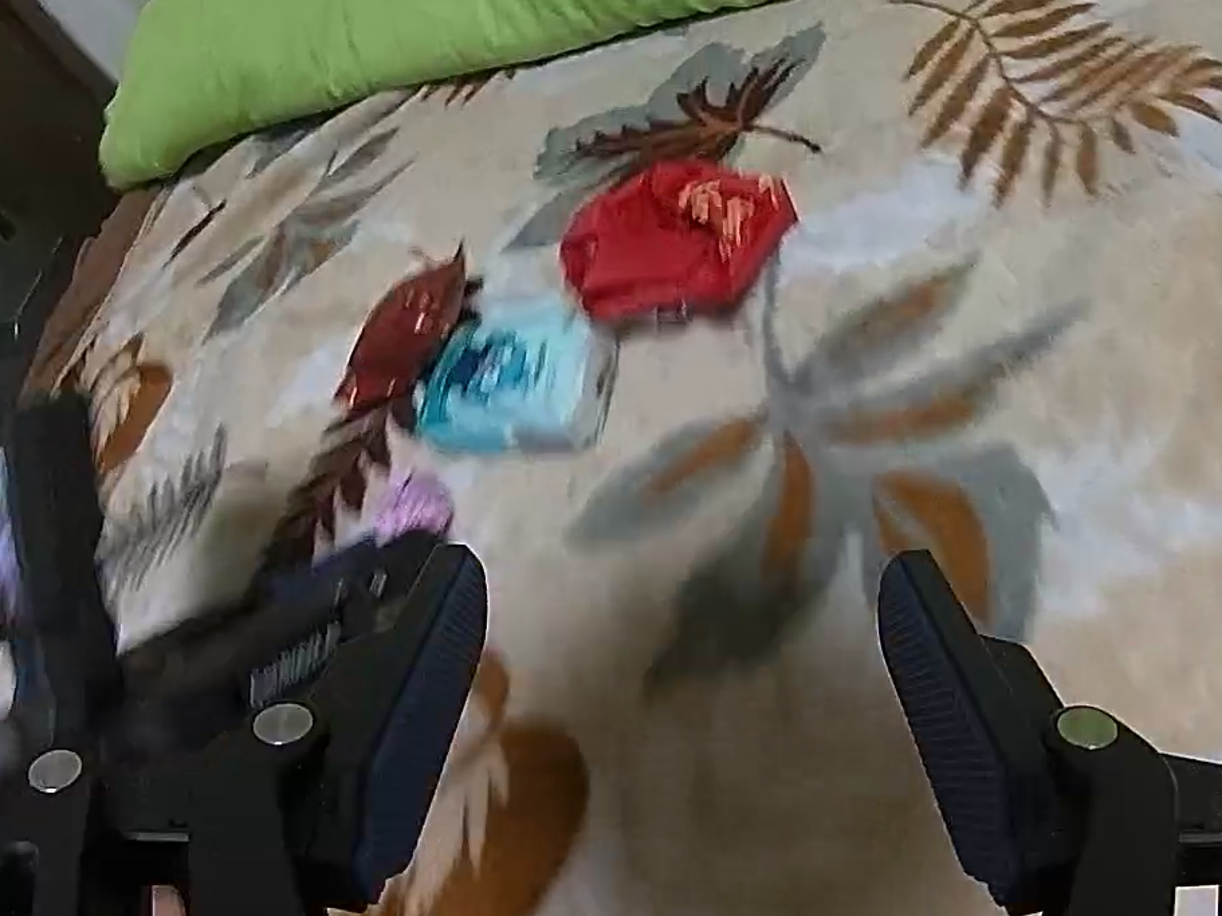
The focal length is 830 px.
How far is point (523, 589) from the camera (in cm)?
26.5
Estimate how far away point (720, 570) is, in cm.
23.9
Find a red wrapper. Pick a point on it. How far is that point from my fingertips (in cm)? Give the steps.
Where the fingertips would meet: pixel (687, 576), depth ≈ 12.9 cm
Red wrapper: pixel (683, 236), depth ≈ 28.9 cm
Forward = object depth - fingertip depth = 28.9 - 12.9 = 16.0 cm
Right of the fingertips ≈ 0.0 cm
Down from the fingertips ≈ -7.6 cm
Distance = sqrt(forward^2 + right^2 + down^2) = sqrt(16.0^2 + 0.0^2 + (-7.6)^2) = 17.7 cm
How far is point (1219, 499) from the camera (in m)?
0.183
